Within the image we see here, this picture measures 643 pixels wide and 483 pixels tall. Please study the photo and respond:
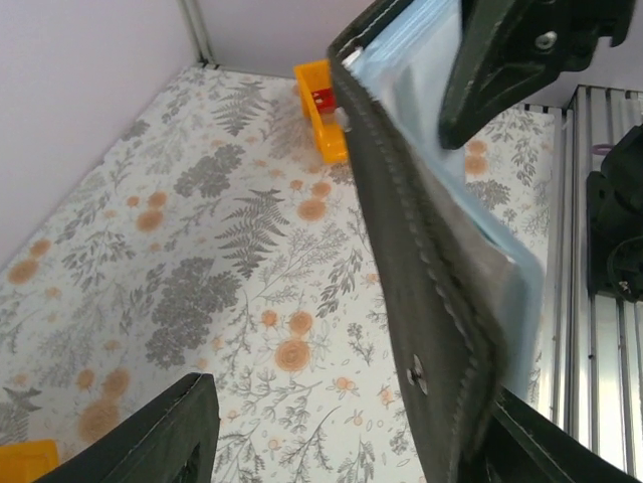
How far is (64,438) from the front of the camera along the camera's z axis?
1.529ft

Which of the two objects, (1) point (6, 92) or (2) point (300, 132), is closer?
(1) point (6, 92)

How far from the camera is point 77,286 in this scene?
58.2 cm

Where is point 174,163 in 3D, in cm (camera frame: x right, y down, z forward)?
(-23.8, -12.6, 70.9)

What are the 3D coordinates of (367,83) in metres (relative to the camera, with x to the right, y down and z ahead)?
(0.011, -0.038, 0.105)

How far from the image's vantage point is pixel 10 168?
597mm

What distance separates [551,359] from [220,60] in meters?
0.84

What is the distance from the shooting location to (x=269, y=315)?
20.85 inches

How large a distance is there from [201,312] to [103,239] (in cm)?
20.5

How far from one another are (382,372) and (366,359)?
23mm

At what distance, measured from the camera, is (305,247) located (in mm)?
585

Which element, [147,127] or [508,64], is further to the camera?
[147,127]

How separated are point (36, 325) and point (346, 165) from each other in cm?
47.1

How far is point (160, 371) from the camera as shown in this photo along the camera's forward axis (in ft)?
1.64

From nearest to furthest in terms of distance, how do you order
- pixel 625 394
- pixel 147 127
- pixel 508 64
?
pixel 508 64, pixel 625 394, pixel 147 127

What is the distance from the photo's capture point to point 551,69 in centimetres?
17.6

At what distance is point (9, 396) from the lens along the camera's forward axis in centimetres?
50.0

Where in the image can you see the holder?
(415, 262)
